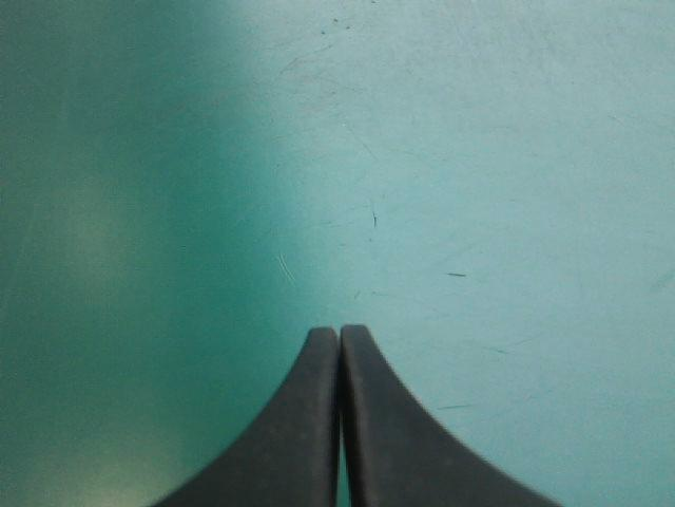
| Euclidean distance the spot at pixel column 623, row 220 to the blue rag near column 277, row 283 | not in frame |
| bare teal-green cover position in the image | column 475, row 158 |
